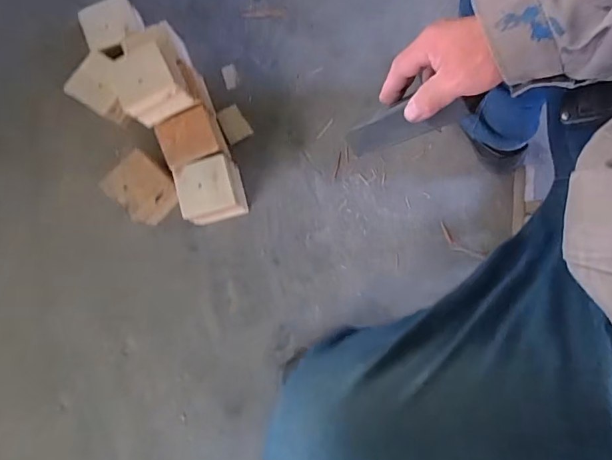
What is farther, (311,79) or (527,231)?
(311,79)

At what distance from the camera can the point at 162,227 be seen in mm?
905

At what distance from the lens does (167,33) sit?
83.0 cm

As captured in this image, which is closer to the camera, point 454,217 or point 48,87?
point 454,217

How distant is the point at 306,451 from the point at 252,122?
2.249ft

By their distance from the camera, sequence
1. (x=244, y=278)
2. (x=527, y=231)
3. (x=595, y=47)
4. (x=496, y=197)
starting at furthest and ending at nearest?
(x=244, y=278)
(x=496, y=197)
(x=527, y=231)
(x=595, y=47)

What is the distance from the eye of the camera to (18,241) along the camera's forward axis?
95.0cm

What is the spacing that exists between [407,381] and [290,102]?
2.203 ft

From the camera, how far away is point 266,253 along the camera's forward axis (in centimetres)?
84.2

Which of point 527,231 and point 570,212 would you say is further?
point 527,231

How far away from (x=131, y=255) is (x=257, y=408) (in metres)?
0.375

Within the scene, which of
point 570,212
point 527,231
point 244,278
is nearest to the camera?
point 570,212

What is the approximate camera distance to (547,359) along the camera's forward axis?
0.308 metres

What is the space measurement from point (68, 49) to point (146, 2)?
180 mm

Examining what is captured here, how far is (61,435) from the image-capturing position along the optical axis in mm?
905

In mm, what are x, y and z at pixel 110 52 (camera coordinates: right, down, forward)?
(-357, -334, 874)

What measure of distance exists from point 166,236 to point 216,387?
0.289 metres

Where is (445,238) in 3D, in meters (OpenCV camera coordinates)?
(0.250, 0.014, 0.779)

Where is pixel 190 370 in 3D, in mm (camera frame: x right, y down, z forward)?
(-192, 240, 841)

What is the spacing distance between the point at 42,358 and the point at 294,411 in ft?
2.588

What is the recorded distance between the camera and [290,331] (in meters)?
0.809

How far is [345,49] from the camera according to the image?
854 mm

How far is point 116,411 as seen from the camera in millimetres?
881
